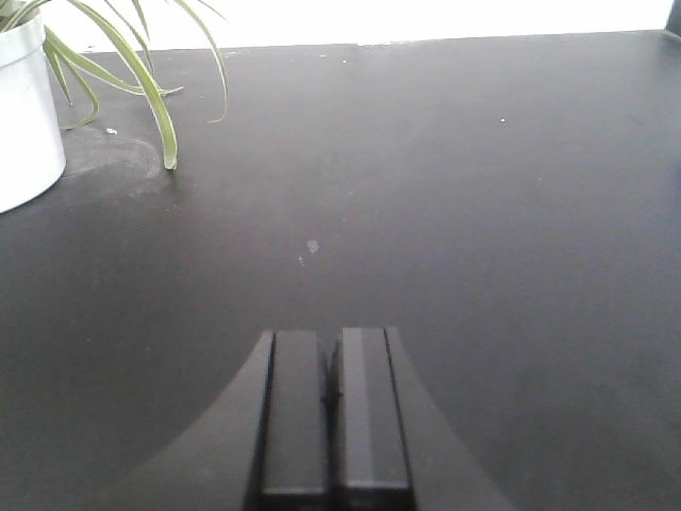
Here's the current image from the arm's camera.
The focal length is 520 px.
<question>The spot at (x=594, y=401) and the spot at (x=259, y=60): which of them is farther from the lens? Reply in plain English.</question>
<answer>The spot at (x=259, y=60), I'd say.</answer>
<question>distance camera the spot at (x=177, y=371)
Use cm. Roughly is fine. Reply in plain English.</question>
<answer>Roughly 29 centimetres.</answer>
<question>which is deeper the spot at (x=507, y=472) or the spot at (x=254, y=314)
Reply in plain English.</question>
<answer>Looks like the spot at (x=254, y=314).</answer>
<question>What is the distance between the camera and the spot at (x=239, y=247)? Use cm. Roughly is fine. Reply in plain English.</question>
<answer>That's 38 centimetres.</answer>
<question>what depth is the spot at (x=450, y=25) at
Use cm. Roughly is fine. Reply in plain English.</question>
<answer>Maybe 77 centimetres.</answer>
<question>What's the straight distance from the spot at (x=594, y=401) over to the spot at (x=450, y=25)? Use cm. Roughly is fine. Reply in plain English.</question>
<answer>It comes to 63 centimetres.</answer>
